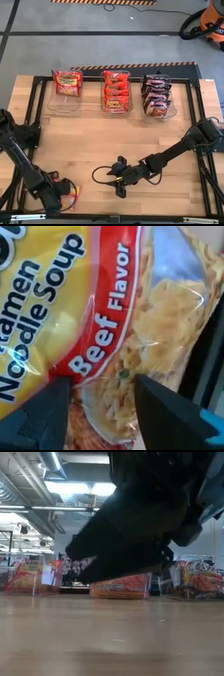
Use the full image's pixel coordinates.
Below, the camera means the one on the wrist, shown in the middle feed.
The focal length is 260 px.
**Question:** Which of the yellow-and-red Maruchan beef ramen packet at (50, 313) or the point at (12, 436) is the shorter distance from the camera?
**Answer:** The point at (12, 436).

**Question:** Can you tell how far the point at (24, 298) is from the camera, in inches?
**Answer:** 3.3in.

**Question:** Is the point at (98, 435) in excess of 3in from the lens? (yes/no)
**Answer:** Yes.

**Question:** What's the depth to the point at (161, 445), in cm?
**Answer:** 8.2cm.

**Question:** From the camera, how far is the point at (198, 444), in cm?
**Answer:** 6.2cm.

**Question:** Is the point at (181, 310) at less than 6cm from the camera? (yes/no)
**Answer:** No.

